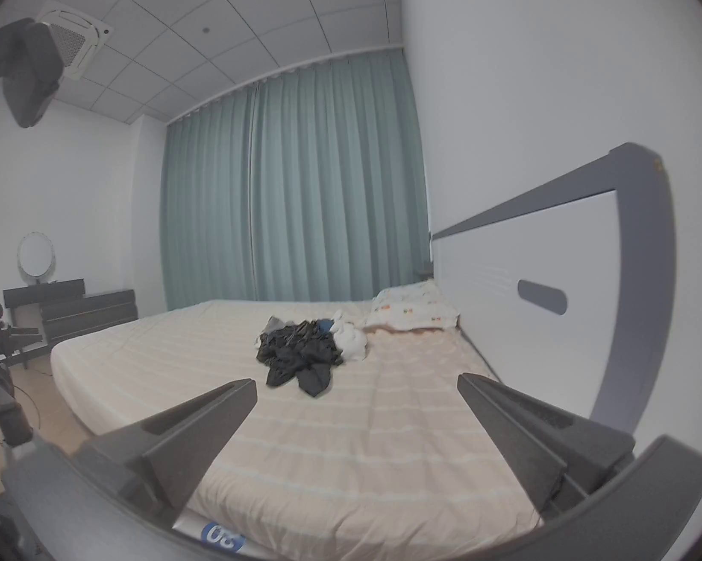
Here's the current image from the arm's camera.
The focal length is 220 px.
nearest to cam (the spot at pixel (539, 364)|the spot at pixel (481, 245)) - the spot at pixel (539, 364)
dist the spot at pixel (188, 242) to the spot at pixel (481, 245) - 3008 mm
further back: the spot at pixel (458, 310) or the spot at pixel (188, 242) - the spot at pixel (188, 242)
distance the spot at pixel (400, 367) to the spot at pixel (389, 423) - 248 mm
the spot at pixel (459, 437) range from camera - 350 mm
